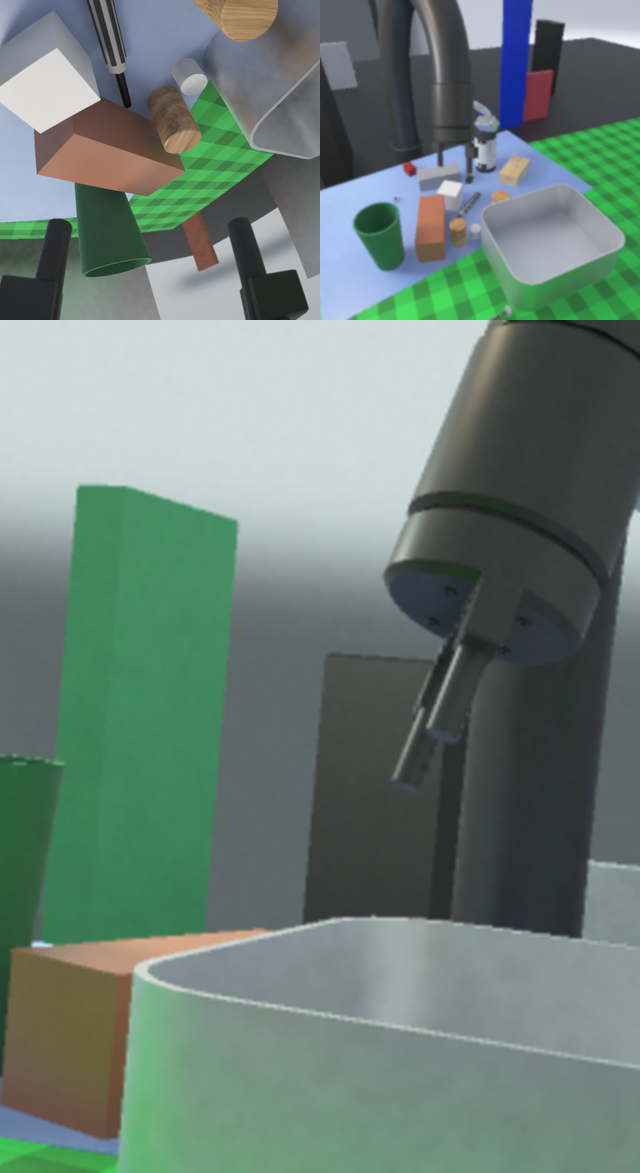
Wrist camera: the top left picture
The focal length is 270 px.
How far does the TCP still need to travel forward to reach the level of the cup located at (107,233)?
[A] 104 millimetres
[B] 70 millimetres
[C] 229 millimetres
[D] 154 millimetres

B

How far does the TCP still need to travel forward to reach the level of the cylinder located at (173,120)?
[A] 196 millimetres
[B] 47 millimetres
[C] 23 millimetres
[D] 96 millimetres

D

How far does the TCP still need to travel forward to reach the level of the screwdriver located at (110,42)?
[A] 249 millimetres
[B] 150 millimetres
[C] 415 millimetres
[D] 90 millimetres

D

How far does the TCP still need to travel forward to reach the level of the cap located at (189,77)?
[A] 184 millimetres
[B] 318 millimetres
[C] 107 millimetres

C

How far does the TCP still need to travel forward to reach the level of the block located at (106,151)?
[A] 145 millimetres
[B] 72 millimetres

B

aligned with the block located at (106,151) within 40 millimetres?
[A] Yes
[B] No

A

